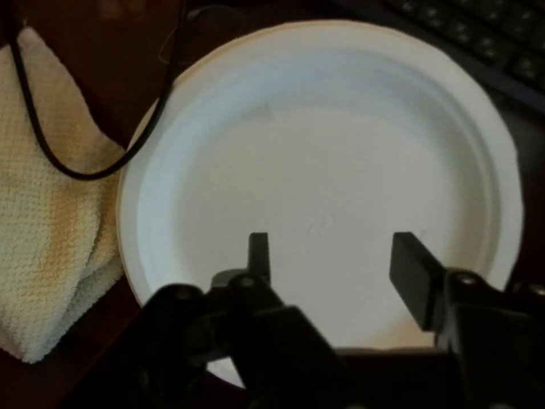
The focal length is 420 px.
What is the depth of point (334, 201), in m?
0.277
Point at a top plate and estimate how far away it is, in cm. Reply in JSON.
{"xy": [330, 144], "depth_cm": 26.2}
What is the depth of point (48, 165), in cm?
26.6
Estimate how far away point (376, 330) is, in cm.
30.6
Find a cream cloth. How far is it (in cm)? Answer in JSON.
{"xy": [7, 263], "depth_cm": 24.9}
